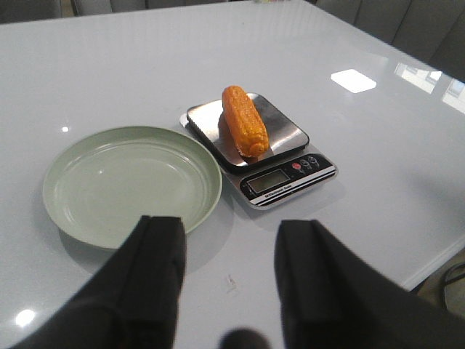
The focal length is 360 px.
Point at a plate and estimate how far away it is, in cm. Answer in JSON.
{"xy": [123, 174], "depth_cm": 44.5}
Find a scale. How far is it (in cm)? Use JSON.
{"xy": [267, 179], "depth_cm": 44.5}
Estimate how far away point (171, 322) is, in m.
0.08
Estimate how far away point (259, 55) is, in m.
0.77
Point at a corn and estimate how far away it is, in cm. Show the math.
Location: (248, 129)
Edge pixels: (228, 127), (258, 115)
Apparent size = √((258 − 228)² + (127 − 115)²) = 32 px
Physical size ≈ 4.2 cm
Depth = focal length × physical size / apparent size = 360 × 4.2 / 32 = 47.2 cm
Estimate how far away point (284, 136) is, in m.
0.50
